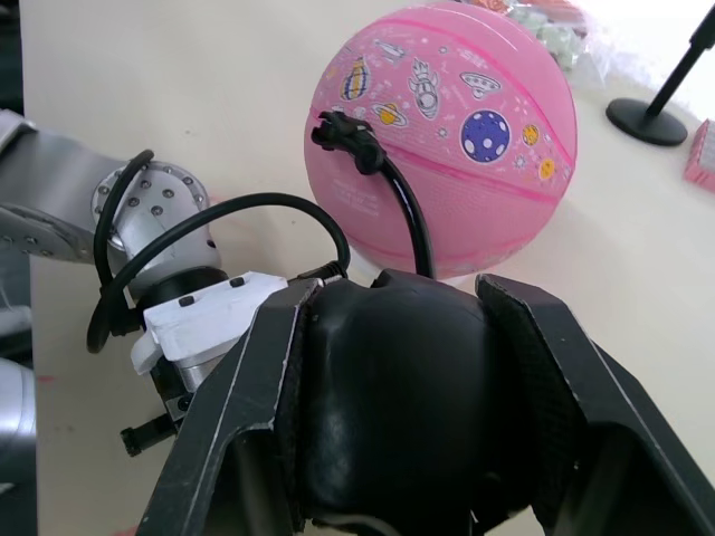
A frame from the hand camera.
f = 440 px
- Who is nearer to the camera, pixel (381,334) or the small black fitting @ (344,134)?
- pixel (381,334)
- nearer the camera? pixel (313,430) or pixel (177,193)
- pixel (313,430)
- Can you tell how far the black handle @ (397,391) is from the camera?
- approx. 6.8 cm
- Tell me how far it is between the small black fitting @ (344,134) and the black handle @ (397,391).
- approx. 16.5 cm
- Give me the range from the camera to pixel (39,165).
- approx. 21.7 cm
- How far into the scene is pixel (426,376), counting from the camera?
- approx. 6.9 cm
